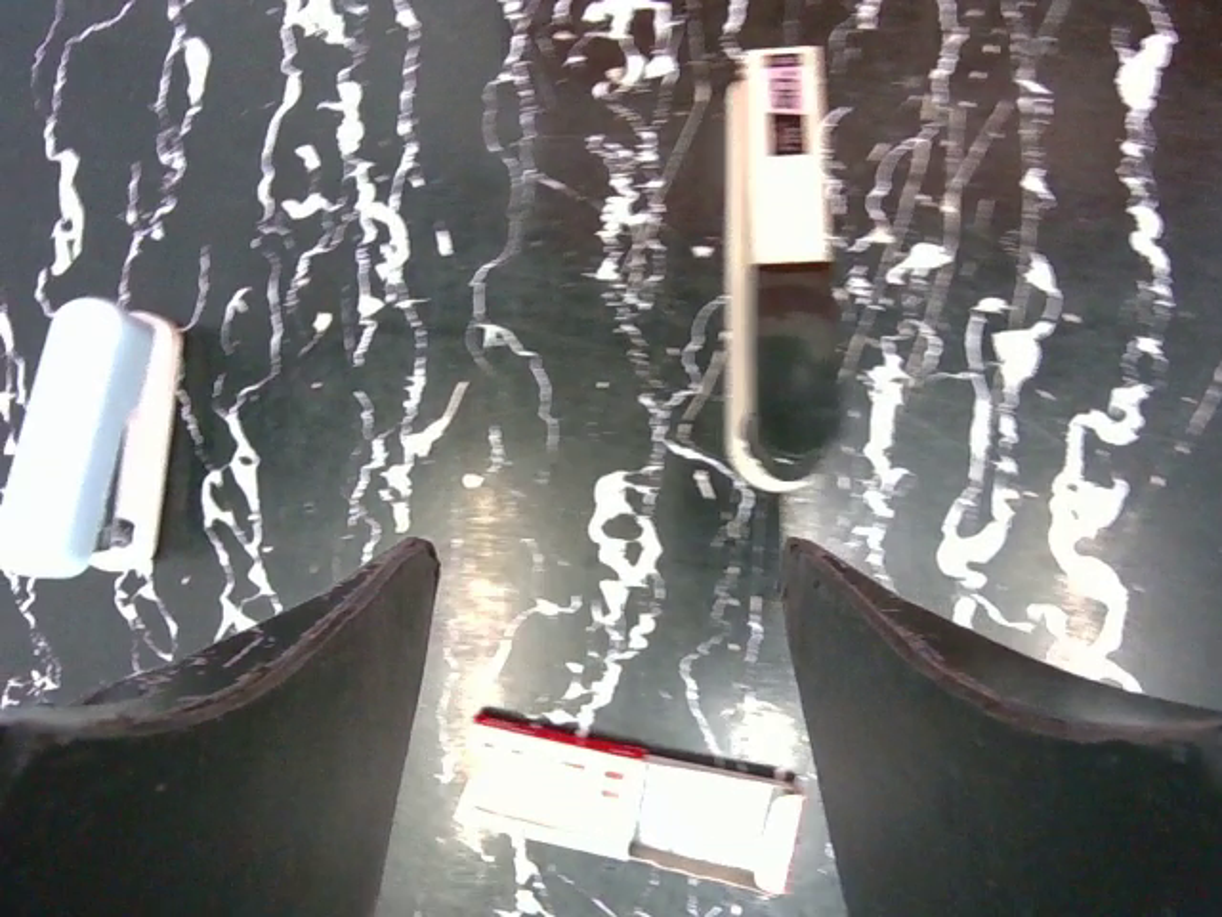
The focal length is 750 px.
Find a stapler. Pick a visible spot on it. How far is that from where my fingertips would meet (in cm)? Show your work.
Where the fingertips would meet: at (609, 564), depth ~ 14.9 cm
Stapler: at (86, 476), depth ~ 27.1 cm
Ahead = object depth - fingertip depth = 27.1 - 14.9 = 12.2 cm
Right of the fingertips ~ -19.3 cm
Down from the fingertips ~ -1.6 cm
Straight-line distance = sqrt(ahead**2 + right**2 + down**2) = sqrt(12.2**2 + (-19.3)**2 + (-1.6)**2) = 22.9 cm
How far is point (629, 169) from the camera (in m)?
0.290
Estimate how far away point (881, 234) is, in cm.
27.9
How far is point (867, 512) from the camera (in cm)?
28.0
